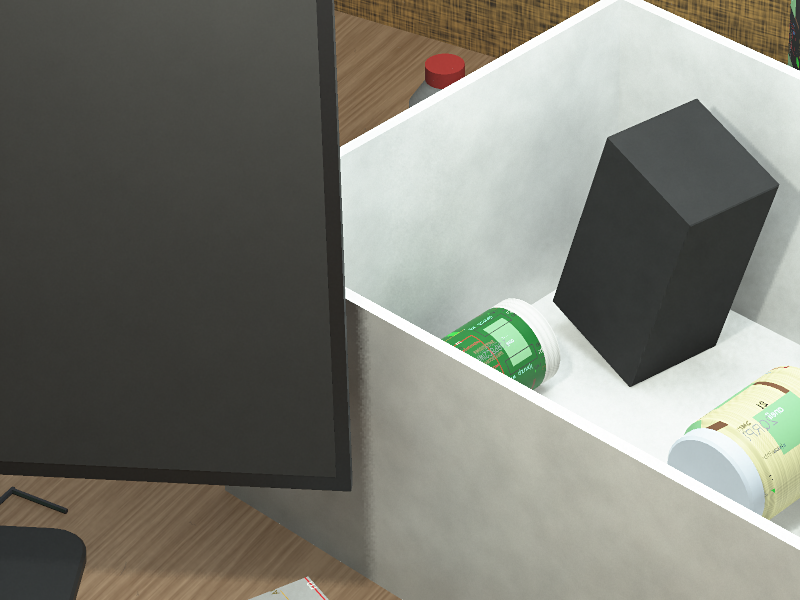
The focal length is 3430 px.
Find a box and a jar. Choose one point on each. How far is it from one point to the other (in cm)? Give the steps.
Box: at (664, 241), depth: about 231.0 cm
Jar: at (749, 445), depth: about 223.1 cm
Gap in the image plane: about 14.3 cm
Depth gap = 231.0 - 223.1 = 7.9 cm
Total distance = sqrt(gap in the image plane^2 + depth gap^2) = sqrt(14.3^2 + 7.9^2) = 16.3 cm
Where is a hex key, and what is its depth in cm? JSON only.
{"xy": [32, 499], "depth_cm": 232.2}
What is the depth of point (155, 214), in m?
2.02
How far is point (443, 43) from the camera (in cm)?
280.4
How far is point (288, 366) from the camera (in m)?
2.08
